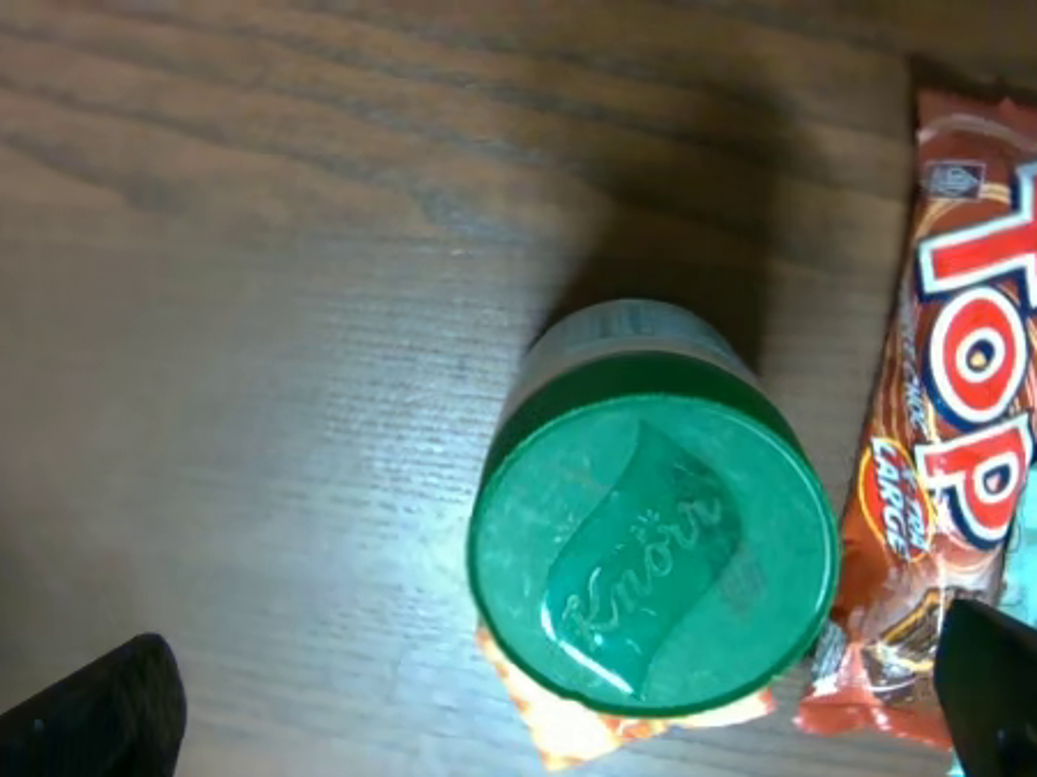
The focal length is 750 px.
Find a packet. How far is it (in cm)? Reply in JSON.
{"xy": [1024, 174], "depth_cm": 16.4}
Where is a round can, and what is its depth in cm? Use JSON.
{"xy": [655, 531], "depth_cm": 12.8}
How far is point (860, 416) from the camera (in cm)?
20.5
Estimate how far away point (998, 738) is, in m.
0.08
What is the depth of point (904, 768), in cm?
24.2
